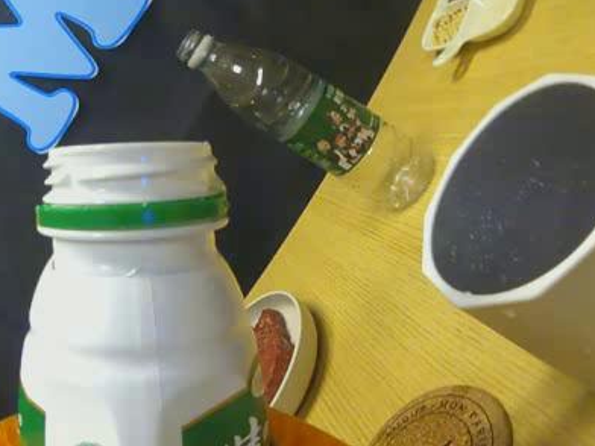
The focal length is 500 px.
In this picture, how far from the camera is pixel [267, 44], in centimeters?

It's 74.9 centimeters away.

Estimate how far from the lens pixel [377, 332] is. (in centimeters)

Roughly 28.5 centimeters from the viewpoint.

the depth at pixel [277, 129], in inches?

I'd say 13.3 inches.

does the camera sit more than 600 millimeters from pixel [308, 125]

No

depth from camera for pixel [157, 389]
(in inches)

Looks like 3.3 inches.

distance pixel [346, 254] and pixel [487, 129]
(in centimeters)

About 28.5 centimeters.

